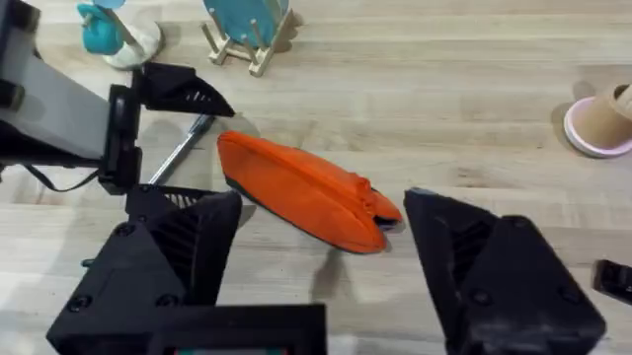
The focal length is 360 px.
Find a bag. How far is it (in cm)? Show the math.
Pixel: (319, 196)
Edge pixels: (218, 147), (379, 227)
Size in pixels = √((379 - 218)² + (227 - 147)²) = 180 px
Real size ≈ 20.4 cm
Depth = focal length × real size / size in pixels = 360 × 20.4 / 180 = 40.8 cm
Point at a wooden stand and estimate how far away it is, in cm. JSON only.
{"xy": [224, 47], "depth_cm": 54.5}
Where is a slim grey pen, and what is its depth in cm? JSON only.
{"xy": [202, 123], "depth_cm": 51.0}
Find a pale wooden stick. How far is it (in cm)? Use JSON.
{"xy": [204, 26], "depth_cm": 49.3}
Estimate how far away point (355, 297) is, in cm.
41.7
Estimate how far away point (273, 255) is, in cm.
44.3
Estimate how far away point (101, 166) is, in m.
0.340
